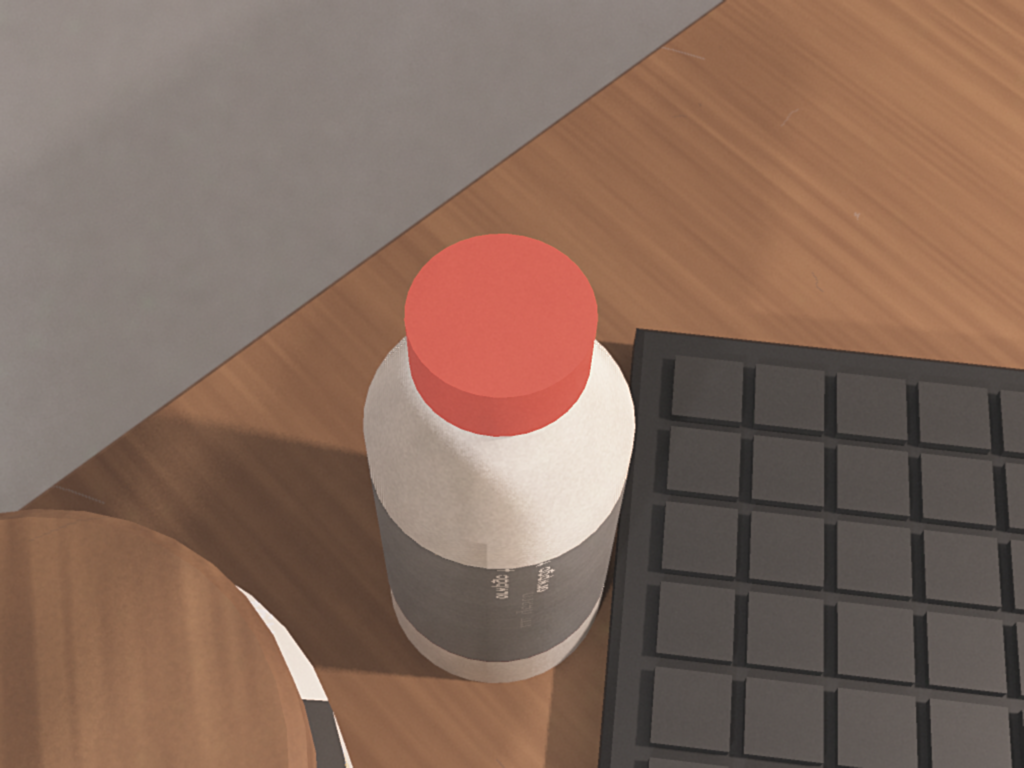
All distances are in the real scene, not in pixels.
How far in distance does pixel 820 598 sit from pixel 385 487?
11.1 centimetres

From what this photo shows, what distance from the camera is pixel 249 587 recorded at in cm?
30.9

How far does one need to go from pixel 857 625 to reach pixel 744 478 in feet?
0.136

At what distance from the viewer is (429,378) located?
20.9 centimetres

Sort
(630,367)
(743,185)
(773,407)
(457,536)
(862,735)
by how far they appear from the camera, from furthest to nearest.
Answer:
(743,185) > (630,367) > (773,407) > (862,735) > (457,536)

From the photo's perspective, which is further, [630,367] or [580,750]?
[630,367]

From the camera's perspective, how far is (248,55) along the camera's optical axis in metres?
1.307

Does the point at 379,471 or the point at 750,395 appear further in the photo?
the point at 750,395

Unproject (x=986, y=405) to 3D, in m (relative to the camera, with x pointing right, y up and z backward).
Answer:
(0.110, -0.005, -0.316)

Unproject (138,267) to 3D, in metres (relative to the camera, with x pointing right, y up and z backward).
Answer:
(-0.326, 0.102, -1.186)

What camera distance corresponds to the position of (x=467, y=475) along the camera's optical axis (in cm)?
22.2

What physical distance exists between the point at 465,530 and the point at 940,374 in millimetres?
147

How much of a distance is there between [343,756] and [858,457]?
0.168 m

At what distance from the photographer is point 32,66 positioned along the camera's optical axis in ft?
4.252

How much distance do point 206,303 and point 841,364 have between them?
913 millimetres

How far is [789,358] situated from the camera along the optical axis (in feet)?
1.065

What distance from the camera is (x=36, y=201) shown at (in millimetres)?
1219

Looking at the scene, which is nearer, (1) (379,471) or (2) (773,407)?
(1) (379,471)

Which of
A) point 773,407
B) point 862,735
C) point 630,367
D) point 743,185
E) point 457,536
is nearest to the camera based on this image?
point 457,536

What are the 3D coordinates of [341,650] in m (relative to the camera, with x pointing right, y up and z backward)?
(-0.038, -0.059, -0.302)

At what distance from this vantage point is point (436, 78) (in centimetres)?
129.7

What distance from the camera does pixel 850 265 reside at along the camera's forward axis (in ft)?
1.164

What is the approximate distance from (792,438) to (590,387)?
104 millimetres
